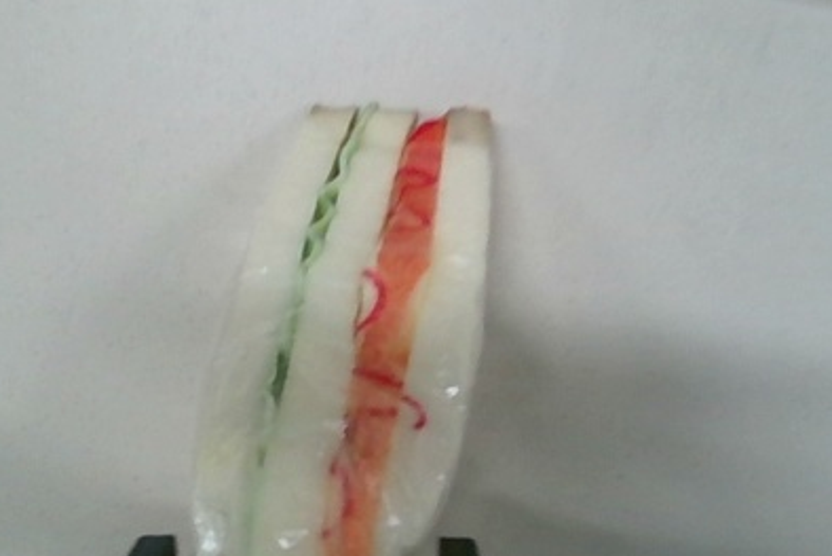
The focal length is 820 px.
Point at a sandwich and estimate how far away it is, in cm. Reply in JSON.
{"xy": [347, 387], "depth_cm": 15.6}
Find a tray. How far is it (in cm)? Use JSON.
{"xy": [744, 216], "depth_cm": 20.7}
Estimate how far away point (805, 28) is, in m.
0.199
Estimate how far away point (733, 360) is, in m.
0.213
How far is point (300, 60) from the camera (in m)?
0.209
